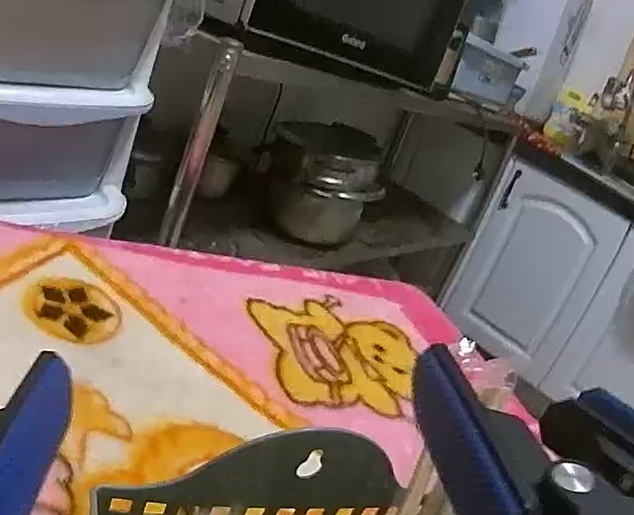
Range to the surface at (626, 262)?
(a) 1.50 m
(b) 7.92 m
(c) 4.54 m
(d) 2.61 m

a

whats closer to the camera the surface at (310, 444) or the surface at (565, 163)
(a) the surface at (310, 444)
(b) the surface at (565, 163)

a

Nearer to camera: the surface at (578, 201), or the surface at (435, 316)?
(a) the surface at (435, 316)
(b) the surface at (578, 201)

a

I need to know: is the surface at (588, 249) nearer the camera than the surface at (78, 220) is?
(a) Yes
(b) No

b

